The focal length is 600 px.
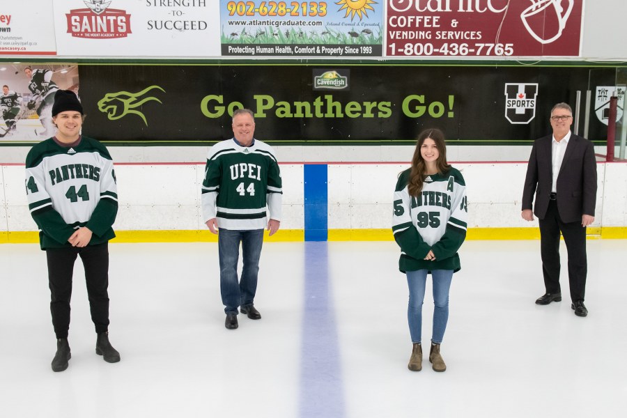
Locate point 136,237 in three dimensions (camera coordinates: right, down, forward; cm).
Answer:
(-199, 32, 680)

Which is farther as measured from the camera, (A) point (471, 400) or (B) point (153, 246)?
(B) point (153, 246)

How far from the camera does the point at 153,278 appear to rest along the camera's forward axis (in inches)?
211

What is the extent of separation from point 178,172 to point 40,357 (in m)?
3.46

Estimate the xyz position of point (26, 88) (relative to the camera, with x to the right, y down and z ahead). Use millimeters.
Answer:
(-4146, -1744, 8695)

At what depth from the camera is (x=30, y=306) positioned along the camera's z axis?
15.0 feet

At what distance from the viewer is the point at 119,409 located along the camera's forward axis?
9.59ft

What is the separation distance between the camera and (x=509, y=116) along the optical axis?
909 centimetres

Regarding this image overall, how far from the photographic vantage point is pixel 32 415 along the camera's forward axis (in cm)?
286

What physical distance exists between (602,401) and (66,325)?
2887 mm

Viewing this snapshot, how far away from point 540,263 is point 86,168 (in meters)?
4.37

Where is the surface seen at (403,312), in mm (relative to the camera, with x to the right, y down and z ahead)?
(659, 756, 4406)

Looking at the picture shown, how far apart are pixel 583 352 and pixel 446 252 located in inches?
50.4

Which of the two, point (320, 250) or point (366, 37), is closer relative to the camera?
point (320, 250)

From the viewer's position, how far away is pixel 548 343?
377 centimetres

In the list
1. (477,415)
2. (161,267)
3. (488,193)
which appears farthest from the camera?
(488,193)

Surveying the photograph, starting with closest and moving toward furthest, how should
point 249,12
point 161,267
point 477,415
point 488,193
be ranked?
1. point 477,415
2. point 161,267
3. point 488,193
4. point 249,12

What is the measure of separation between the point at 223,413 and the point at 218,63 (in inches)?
261

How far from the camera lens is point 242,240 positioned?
4.09m

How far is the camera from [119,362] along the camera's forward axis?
3.49 metres

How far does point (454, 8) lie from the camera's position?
8523 millimetres

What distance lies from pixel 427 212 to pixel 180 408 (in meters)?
1.57

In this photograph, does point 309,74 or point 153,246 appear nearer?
point 153,246
